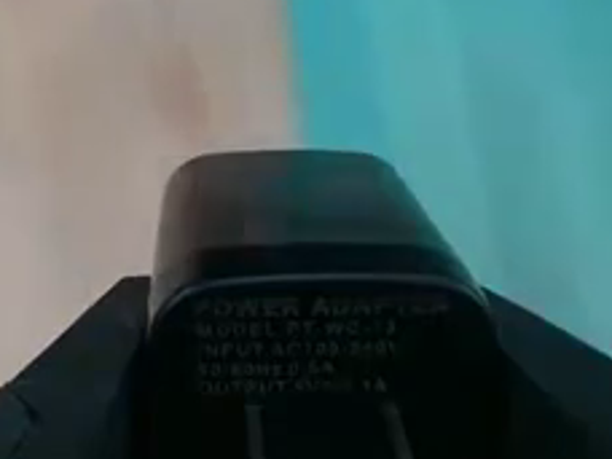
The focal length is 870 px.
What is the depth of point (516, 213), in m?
0.281
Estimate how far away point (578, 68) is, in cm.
31.1
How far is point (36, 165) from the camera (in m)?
0.255
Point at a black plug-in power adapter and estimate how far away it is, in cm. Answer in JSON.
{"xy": [318, 428], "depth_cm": 8.1}
